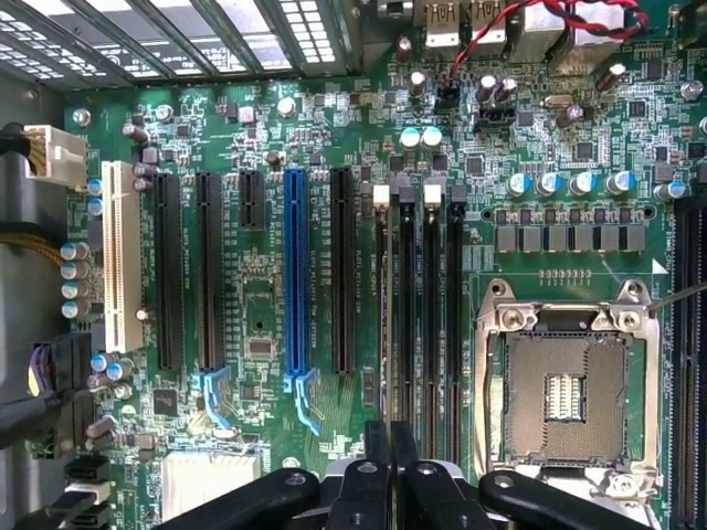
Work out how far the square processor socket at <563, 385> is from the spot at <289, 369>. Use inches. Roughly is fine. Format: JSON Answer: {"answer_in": 5}
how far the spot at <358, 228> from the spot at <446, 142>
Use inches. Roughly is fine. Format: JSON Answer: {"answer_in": 2}
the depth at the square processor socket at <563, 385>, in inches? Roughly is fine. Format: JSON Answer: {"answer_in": 7}
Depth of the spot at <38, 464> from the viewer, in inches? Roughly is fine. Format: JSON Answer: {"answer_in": 8}
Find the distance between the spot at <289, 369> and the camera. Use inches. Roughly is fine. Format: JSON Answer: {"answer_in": 8}
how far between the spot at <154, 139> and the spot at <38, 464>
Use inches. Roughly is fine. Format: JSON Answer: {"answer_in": 6}
